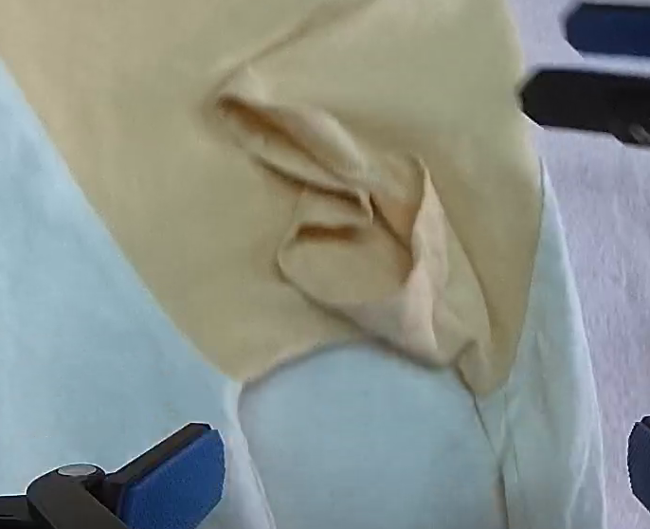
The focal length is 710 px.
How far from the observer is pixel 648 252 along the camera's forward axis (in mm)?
308

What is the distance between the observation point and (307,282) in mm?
209

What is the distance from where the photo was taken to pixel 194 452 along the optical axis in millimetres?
126

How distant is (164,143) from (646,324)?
0.223 metres

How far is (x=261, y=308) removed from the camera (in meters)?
0.205

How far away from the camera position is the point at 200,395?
190 mm

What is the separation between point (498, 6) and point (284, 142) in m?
0.120

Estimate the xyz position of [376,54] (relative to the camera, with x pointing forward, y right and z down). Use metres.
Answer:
(0.231, 0.016, -0.071)

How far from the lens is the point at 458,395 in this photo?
23.0cm

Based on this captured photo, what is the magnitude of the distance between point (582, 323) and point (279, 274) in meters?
0.127

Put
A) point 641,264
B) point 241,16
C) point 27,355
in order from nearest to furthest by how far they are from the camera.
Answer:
point 27,355 < point 241,16 < point 641,264

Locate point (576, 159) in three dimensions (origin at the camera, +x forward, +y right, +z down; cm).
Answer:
(29.9, 11.1, -4.7)

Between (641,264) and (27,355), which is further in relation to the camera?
(641,264)

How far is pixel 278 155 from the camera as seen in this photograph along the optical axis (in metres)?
0.219

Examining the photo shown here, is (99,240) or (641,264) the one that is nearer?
(99,240)

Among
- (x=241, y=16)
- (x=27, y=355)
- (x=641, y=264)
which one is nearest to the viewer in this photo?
(x=27, y=355)

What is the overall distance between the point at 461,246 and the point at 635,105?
76mm

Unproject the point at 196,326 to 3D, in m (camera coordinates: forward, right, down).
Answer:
(0.196, -0.036, 0.017)

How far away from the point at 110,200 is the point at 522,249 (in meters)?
0.146

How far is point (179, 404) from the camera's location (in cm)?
18.8

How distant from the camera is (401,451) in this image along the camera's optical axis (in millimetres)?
217

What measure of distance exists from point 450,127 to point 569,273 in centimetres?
7.8

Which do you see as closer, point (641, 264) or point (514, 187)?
point (514, 187)
